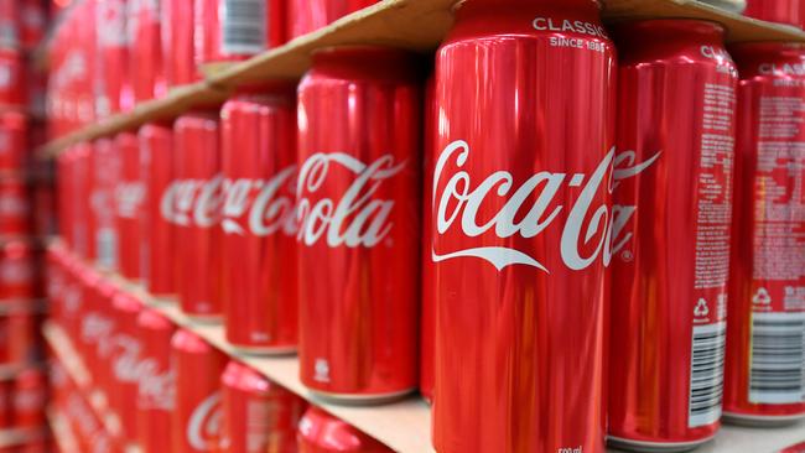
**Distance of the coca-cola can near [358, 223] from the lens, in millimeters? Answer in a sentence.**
I'd say 465 mm.

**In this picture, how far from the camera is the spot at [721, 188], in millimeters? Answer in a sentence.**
I'd estimate 407 mm.

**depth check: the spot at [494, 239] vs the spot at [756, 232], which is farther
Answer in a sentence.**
I'd go with the spot at [756, 232].

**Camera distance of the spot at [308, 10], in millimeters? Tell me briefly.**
Roughly 490 mm from the viewpoint.

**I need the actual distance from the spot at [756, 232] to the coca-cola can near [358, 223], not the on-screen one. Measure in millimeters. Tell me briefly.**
Roughly 177 mm in a straight line.

